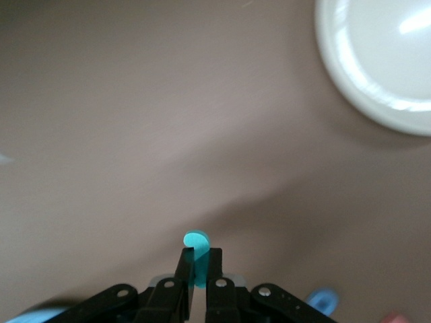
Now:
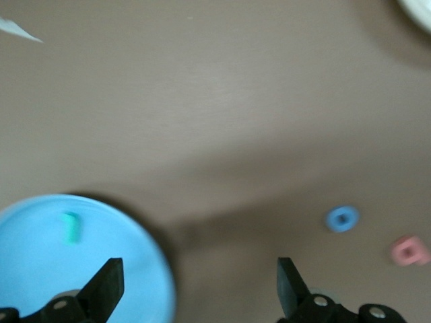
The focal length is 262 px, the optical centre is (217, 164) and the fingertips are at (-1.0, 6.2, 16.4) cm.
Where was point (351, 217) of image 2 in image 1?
[331, 301]
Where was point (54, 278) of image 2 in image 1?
out of view
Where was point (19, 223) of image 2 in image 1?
out of view
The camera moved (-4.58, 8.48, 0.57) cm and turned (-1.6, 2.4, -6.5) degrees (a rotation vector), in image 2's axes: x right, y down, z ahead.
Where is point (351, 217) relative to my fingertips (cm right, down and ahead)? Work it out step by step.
Match in image 1: (331, 301)
Lens distortion: small
Corrected for the turn = (331, 301) rotated by (1.6, -2.4, 6.5) degrees = (301, 301)
Shift in y = 301 - 217 = 84 px
Pixels from centre = 301 - 164 = 137 px
Depth = (focal length × move down - pixels from centre × move ahead) / shift = (262 × 8.48 - 137 × 0.57) / 84 = (2221.76 - 78.09) / 84 = 2143.67 / 84 = 25.5 cm
Right of the camera = (x - centre x) × depth / focal length = (351 - 217) × 25.5 / 262 = 13.0 cm
Down from the camera = (y - centre y) × depth / focal length = (217 - 164) × 25.5 / 262 = 5.2 cm
Offset = (right, down, depth) - fingertips = (13.0, 5.2, 25.5) - (-1.0, 6.2, 16.4) = (14.0, -1.0, 9.1) cm
Between the fingers? no
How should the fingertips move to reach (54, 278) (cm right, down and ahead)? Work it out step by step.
Match in image 1: out of view, so can't triangulate
Depth ≈ 27.0 cm
Right of the camera ≈ -17.1 cm
Down from the camera ≈ 11.9 cm
Offset = (right, down, depth) - fingertips = (-17.1, 11.9, 27.0) - (-1.0, 6.2, 16.4) = (-16.1, 5.7, 10.6) cm
Between the fingers? no
